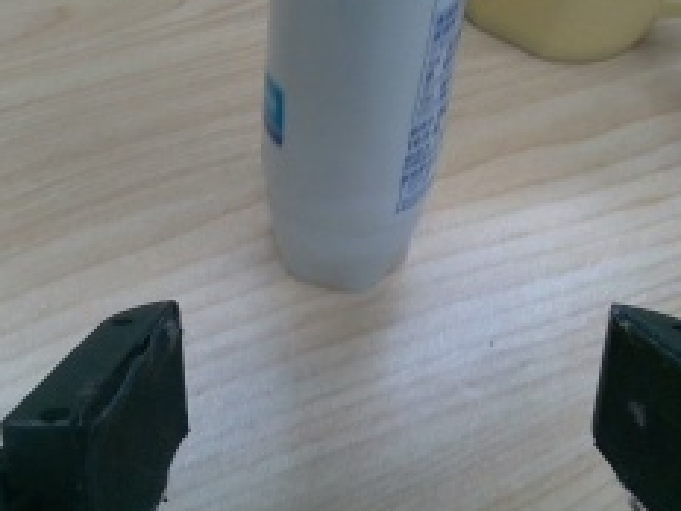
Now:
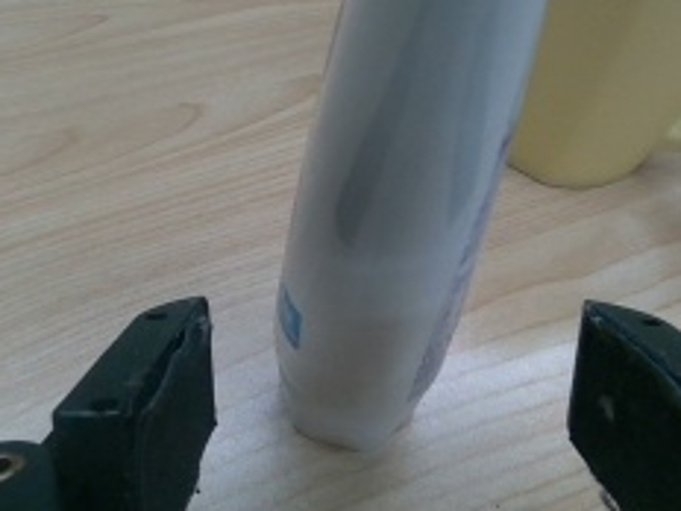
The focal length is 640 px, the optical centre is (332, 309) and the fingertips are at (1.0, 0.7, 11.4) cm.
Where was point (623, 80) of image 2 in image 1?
out of view
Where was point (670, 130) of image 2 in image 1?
out of view
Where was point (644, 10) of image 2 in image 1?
out of view
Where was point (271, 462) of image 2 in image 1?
[261, 301]
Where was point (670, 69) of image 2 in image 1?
out of view
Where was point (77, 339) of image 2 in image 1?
[68, 192]
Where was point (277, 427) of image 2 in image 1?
[268, 269]
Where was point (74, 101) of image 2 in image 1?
out of view
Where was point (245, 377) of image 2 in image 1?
[232, 229]
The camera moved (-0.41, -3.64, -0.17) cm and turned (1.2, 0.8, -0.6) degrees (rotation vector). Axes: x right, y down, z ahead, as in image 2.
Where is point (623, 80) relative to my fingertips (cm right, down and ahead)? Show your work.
Match in image 1: out of view, so can't triangulate
Depth by eye ≈ 17.5 cm
Right of the camera = (x - centre x) · depth / focal length = (623 - 332) · 17.5 / 640 = 8.0 cm
Down from the camera = (y - centre y) · depth / focal length = (80 - 309) · 17.5 / 640 = -6.3 cm
From the fingertips = (right, down, depth) - fingertips = (8.0, -6.3, 17.5) - (1.0, 0.7, 11.4) = (7.0, -7.0, 6.1) cm
Between the fingers? no
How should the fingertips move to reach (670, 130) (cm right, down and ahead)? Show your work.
Match in image 1: out of view, so can't triangulate
Depth by eye ≈ 20.2 cm
Right of the camera = (x - centre x) · depth / focal length = (670 - 332) · 20.2 / 640 = 10.7 cm
Down from the camera = (y - centre y) · depth / focal length = (130 - 309) · 20.2 / 640 = -5.6 cm
From the fingertips = (right, down, depth) - fingertips = (10.7, -5.6, 20.2) - (1.0, 0.7, 11.4) = (9.7, -6.3, 8.8) cm
Between the fingers? no
